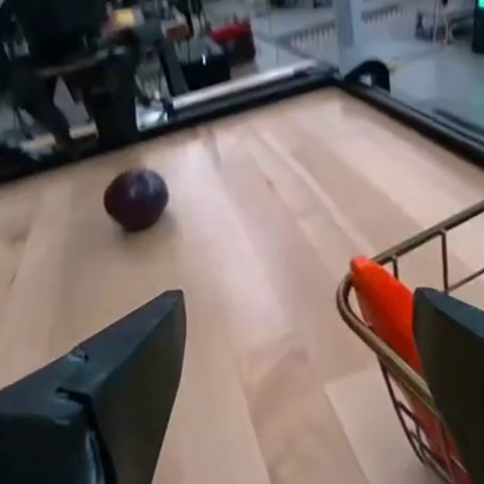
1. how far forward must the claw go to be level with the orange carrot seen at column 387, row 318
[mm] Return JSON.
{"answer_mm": 47}
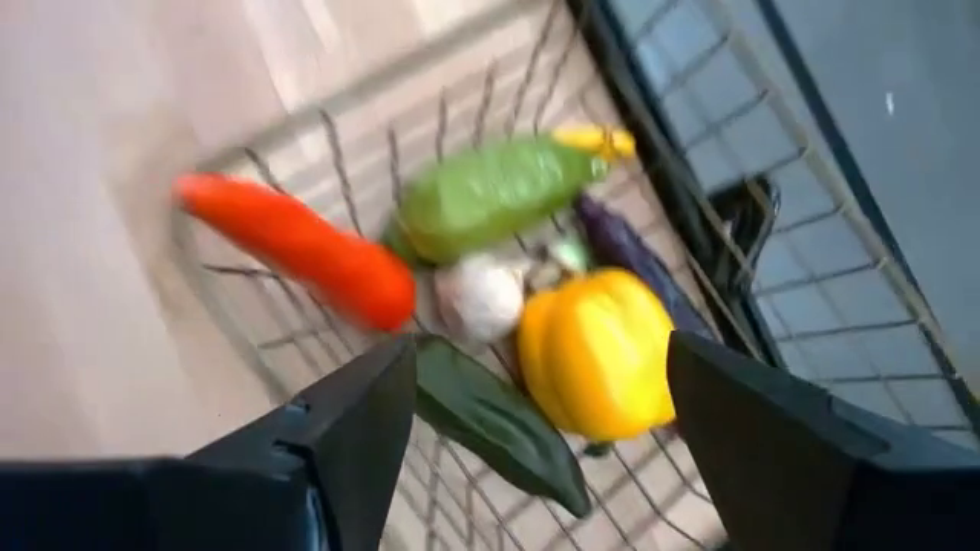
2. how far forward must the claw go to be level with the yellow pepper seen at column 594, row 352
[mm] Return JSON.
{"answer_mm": 101}
